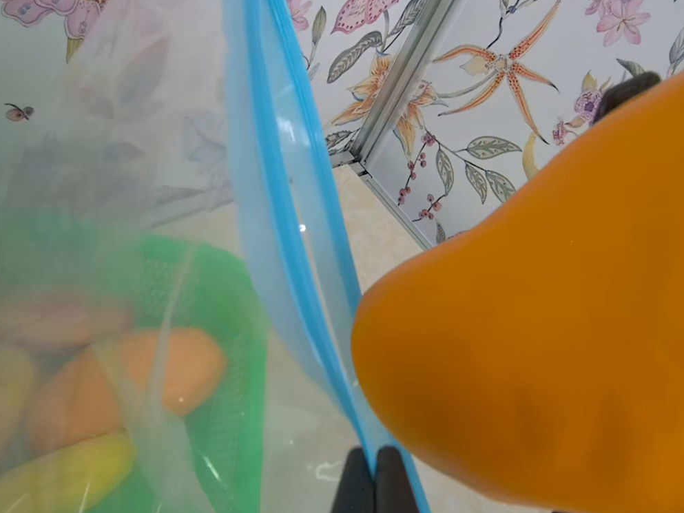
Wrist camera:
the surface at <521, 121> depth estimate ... 671 mm
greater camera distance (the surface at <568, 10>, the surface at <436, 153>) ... The surface at <436, 153>
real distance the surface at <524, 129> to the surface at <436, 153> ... 164 mm
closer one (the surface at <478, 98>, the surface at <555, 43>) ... The surface at <555, 43>
